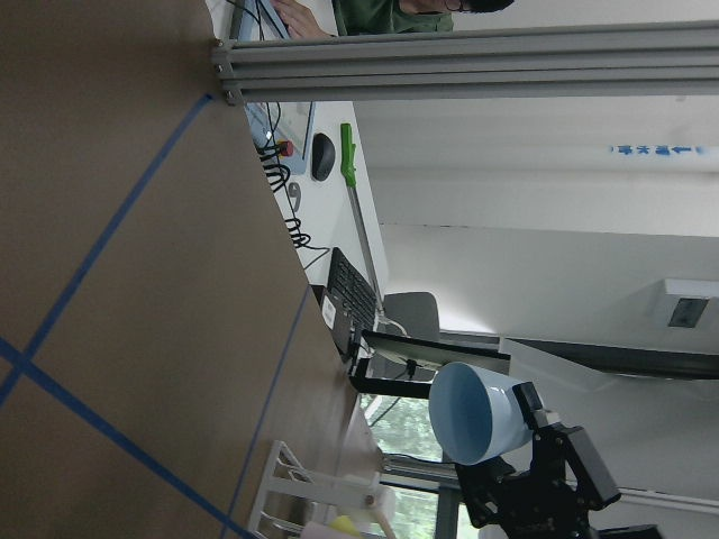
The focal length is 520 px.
Query: In this picture, how far from the camera is the point at [525, 213] in cm?
Result: 244.0 centimeters.
Query: The point at [472, 143] is less than 600 centimeters from camera, true?
Result: Yes.
Query: In terms of depth, which comes first from the camera: the point at [354, 299] or the point at [48, 362]?
Result: The point at [48, 362].
Query: What's the 3D distance the point at [178, 340] to the point at [525, 213] in cm?
Result: 212.0 centimeters.
